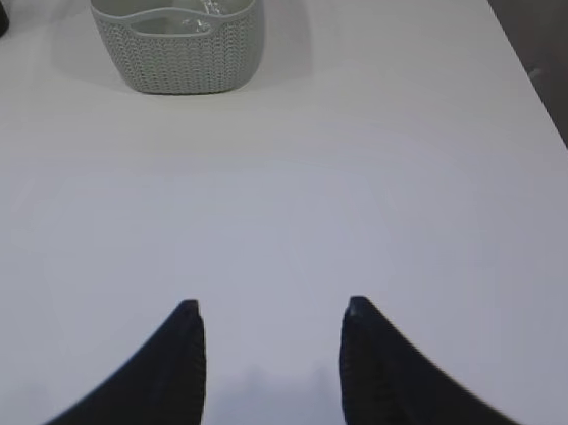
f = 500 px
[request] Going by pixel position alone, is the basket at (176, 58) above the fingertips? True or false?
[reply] True.
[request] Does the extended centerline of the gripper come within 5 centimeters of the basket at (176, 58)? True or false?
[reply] False
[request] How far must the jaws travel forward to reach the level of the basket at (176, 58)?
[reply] Roughly 37.0 centimeters.
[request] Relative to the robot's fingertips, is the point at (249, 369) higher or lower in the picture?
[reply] Lower.
